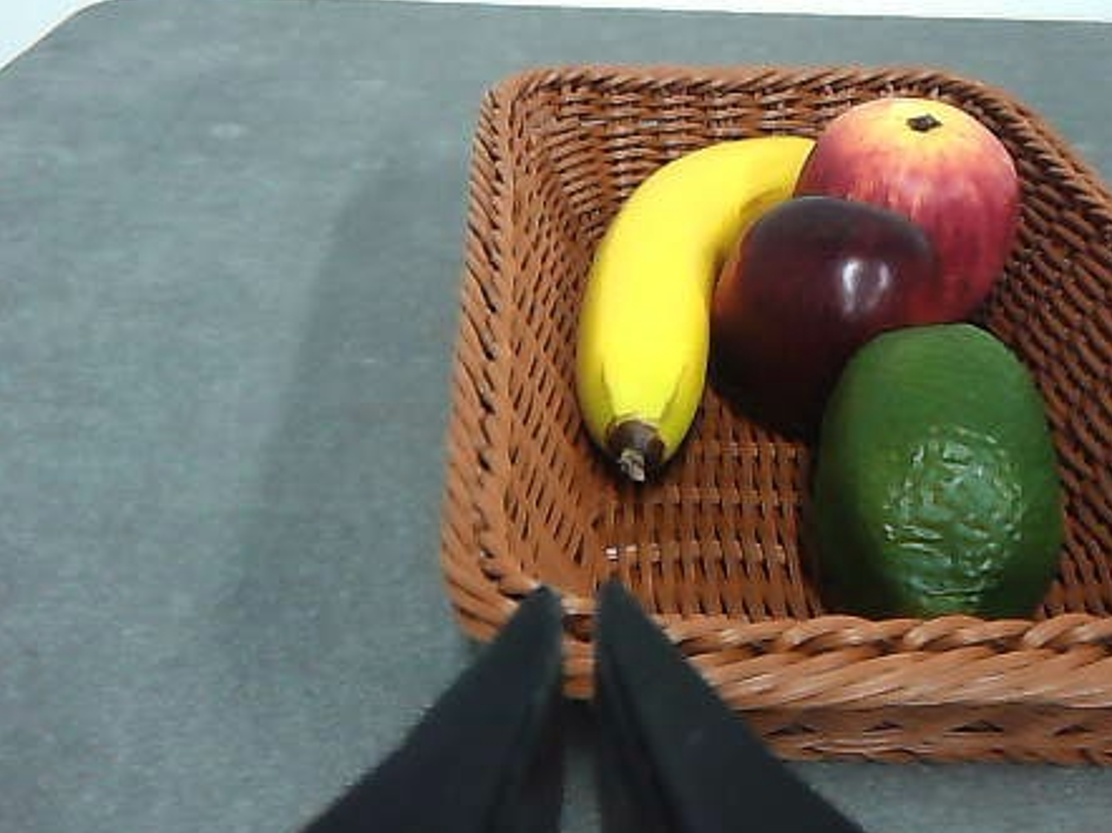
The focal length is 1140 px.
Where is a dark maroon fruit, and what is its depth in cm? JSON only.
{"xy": [818, 295], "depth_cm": 30.8}
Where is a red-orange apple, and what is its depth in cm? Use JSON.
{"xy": [919, 184], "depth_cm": 33.9}
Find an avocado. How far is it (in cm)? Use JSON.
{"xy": [937, 474], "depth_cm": 24.4}
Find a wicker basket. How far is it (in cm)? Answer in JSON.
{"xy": [514, 371], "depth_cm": 27.2}
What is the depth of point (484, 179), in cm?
34.9
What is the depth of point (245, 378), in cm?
36.9
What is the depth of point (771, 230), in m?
0.32
